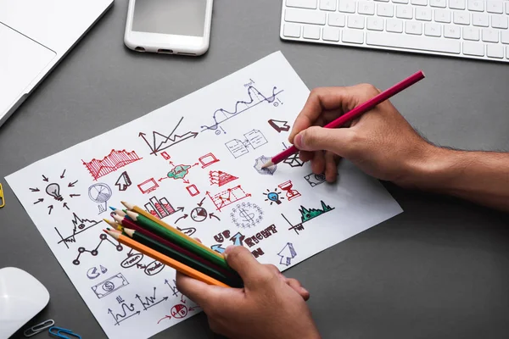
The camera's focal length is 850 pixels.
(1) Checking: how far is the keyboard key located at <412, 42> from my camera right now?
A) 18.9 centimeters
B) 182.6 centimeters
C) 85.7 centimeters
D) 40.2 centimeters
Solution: C
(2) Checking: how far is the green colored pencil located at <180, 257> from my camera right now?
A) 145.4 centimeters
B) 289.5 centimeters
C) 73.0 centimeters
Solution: C
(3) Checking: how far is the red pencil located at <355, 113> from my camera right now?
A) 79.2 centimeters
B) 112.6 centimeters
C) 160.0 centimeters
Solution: A
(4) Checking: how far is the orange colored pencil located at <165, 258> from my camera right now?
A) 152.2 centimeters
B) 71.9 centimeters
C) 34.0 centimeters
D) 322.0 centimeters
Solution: B
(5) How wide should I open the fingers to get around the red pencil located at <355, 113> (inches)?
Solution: 0.3 inches
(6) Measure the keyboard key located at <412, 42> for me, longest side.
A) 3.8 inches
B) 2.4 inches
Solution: A
